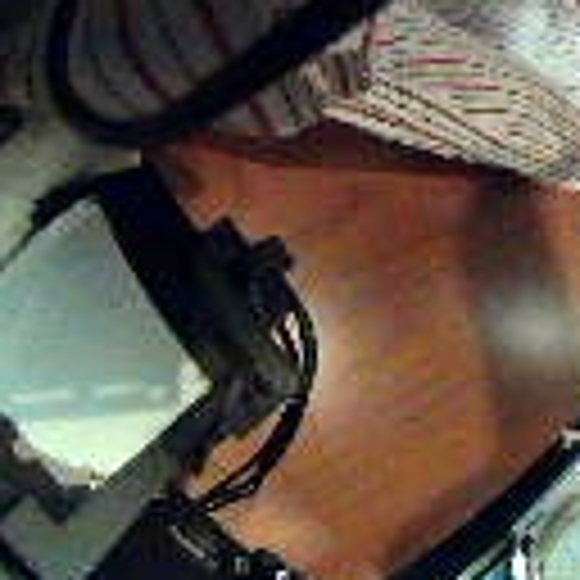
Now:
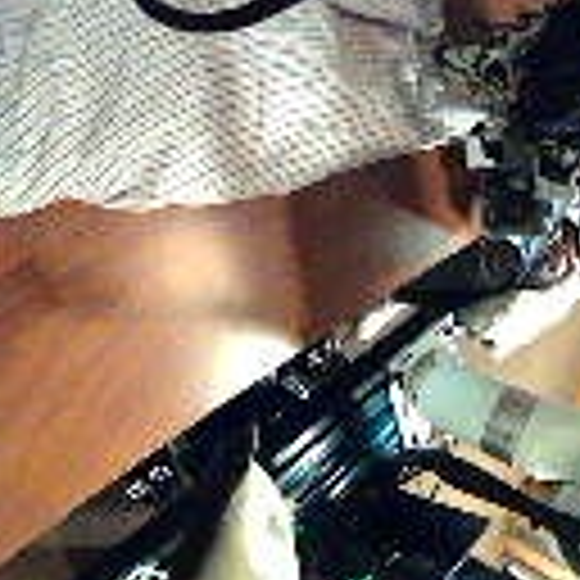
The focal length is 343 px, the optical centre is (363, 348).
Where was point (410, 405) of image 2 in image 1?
[534, 575]
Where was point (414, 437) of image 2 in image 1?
out of view
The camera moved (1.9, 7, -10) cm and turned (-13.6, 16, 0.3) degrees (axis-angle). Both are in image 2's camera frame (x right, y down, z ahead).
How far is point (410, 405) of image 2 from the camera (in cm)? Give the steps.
Match in image 1: (534, 575)
Lens distortion: too large to triangulate
Depth ≈ 46.6 cm
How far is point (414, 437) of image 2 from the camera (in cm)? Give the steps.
Match in image 1: out of view, so can't triangulate
Depth ≈ 50.5 cm
